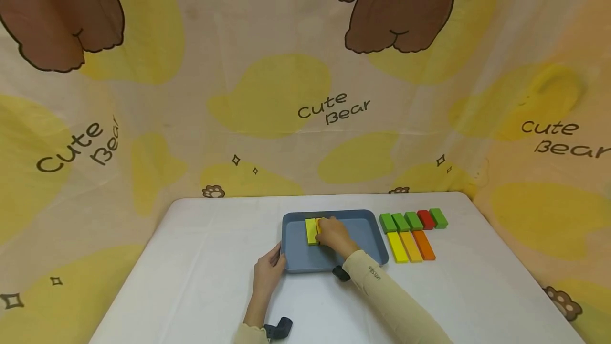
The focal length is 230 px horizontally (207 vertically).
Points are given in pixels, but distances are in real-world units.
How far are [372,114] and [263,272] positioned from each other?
504 mm

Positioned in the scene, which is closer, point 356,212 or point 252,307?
point 252,307

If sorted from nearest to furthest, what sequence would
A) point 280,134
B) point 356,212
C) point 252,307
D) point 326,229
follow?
1. point 252,307
2. point 326,229
3. point 280,134
4. point 356,212

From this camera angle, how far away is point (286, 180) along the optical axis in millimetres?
731

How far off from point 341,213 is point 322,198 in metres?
0.099

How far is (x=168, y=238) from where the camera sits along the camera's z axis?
2.138 ft

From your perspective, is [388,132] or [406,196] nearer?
[388,132]

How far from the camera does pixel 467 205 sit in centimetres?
73.1

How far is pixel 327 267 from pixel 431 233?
0.317 meters

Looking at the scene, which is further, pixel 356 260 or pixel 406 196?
pixel 406 196

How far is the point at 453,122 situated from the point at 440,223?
0.322m

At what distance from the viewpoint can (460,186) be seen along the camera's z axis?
0.784m

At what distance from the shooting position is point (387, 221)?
665 mm

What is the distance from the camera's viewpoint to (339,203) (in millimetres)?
743

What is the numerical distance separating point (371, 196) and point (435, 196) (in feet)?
0.706

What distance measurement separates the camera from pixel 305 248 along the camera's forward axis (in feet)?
2.028

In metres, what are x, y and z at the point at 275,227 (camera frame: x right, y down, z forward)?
(-0.100, 0.185, 0.673)

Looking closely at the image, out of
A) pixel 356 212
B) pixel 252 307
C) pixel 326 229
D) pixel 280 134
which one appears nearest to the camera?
pixel 252 307

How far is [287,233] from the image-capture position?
2.160ft

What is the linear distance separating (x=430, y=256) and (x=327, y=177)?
36.8 centimetres

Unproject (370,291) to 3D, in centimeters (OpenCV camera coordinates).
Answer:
(12.1, 25.9, 44.0)

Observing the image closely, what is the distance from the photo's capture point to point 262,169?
0.700 metres

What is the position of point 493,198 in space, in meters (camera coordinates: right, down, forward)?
(0.545, 0.088, 0.667)
